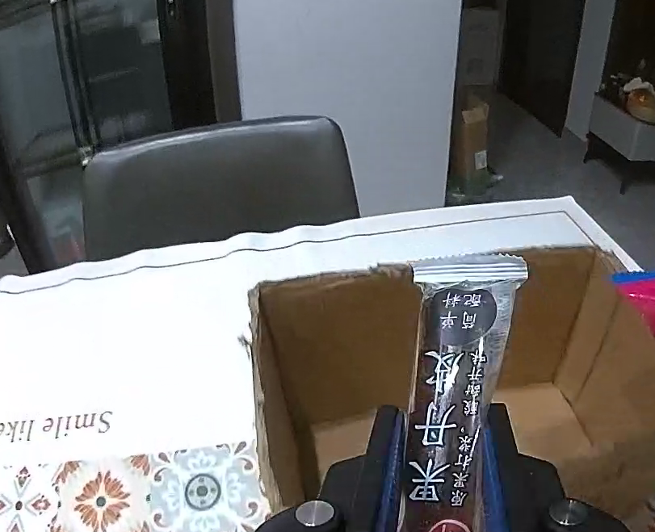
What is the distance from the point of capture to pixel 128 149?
0.616 meters

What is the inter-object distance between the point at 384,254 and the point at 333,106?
853 millimetres

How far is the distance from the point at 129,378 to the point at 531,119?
2960 mm

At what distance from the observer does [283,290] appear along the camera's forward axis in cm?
28.6

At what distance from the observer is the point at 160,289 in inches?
21.31

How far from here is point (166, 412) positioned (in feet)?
1.328

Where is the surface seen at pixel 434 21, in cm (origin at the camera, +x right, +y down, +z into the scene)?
(25.4, -65.3, 118.3)

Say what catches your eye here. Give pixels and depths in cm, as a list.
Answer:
- dark snack bar (452, 423): 10.8 cm

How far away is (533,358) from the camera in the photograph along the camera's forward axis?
35.5 cm

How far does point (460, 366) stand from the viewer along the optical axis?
11.2cm

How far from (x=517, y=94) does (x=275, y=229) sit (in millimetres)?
2961

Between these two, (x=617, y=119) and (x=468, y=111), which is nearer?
(x=468, y=111)

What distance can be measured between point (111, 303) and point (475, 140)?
1211mm

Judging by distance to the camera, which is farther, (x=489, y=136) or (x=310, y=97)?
(x=489, y=136)

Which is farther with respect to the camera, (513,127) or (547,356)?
(513,127)

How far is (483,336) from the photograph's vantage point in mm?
115

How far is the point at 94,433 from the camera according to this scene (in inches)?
15.33

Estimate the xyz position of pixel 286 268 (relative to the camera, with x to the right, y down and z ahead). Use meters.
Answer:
(-0.046, 0.002, 0.553)
